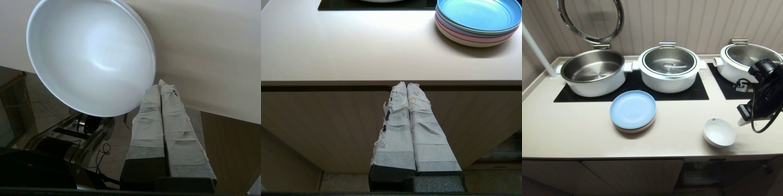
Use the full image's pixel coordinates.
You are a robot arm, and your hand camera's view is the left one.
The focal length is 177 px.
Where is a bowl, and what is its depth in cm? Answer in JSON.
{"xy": [90, 54], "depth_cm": 18.8}
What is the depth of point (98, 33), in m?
0.179
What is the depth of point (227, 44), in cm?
18.3
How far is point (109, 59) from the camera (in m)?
0.192
